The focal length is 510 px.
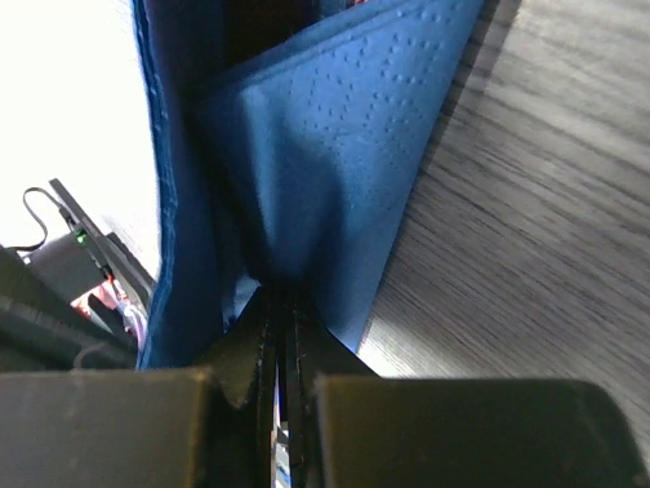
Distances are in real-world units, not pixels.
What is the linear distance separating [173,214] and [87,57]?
14.4cm

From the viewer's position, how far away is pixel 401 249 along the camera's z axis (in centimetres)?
10.5

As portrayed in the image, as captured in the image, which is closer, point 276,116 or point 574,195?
point 574,195

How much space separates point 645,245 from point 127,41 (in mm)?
155

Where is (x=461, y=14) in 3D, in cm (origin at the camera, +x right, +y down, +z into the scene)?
(1.7, -2.8, 6.2)

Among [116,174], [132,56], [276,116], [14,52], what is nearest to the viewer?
[276,116]

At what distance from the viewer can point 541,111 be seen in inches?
2.53

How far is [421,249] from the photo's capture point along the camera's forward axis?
3.94 inches

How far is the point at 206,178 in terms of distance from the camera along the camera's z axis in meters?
0.10

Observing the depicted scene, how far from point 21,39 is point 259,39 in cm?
26.8

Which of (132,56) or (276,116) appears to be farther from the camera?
(132,56)

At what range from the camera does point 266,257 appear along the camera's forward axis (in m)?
0.12

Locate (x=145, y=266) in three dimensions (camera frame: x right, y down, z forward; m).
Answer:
(-0.148, 0.019, 0.408)

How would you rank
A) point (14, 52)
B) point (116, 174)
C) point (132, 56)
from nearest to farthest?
point (132, 56)
point (116, 174)
point (14, 52)

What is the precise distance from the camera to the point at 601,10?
5.3 centimetres

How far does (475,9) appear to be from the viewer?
0.201ft

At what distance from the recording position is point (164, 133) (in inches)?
3.64

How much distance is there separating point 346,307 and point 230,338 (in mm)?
35

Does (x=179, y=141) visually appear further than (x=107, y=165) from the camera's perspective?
No

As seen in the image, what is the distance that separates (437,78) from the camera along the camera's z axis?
7.0 centimetres

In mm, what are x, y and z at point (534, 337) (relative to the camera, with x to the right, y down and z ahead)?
(36, 16, 89)

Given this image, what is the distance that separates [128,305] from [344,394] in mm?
524

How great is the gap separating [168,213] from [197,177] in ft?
0.03
